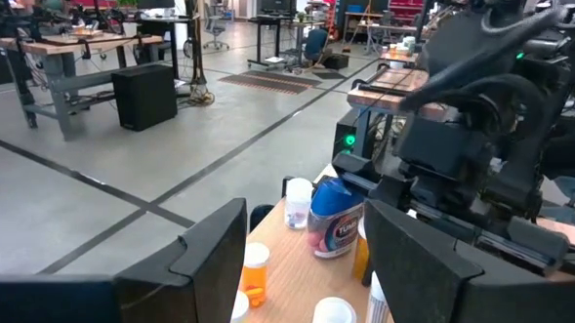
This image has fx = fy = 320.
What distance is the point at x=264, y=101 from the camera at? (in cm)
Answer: Roughly 410.3 cm
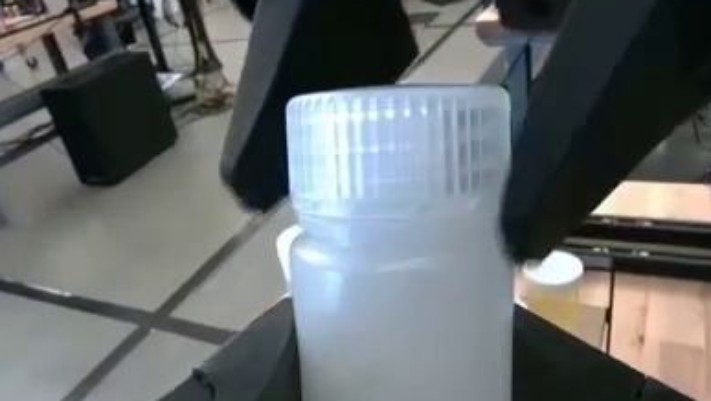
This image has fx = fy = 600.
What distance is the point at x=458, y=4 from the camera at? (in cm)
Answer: Roughly 493.5 cm
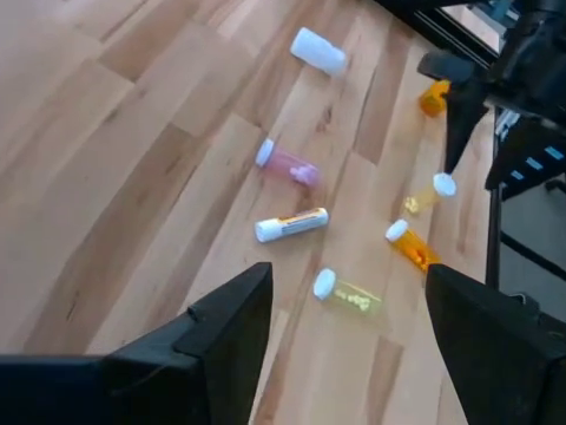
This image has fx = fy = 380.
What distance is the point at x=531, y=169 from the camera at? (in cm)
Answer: Roughly 71.5 cm
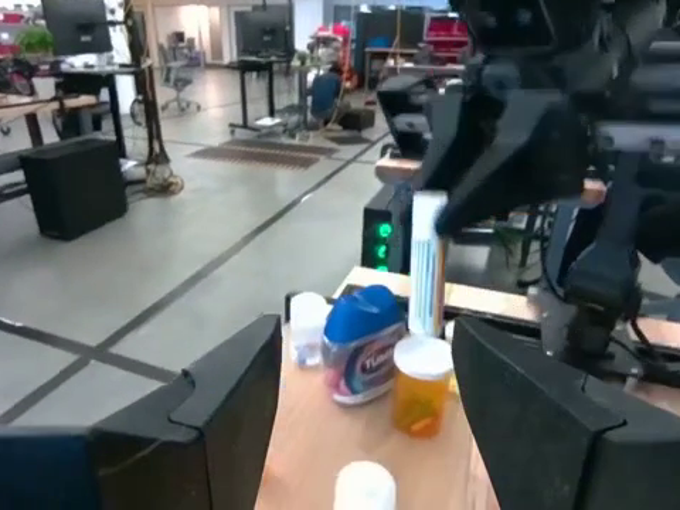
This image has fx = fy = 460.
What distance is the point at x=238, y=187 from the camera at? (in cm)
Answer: Roughly 400.5 cm
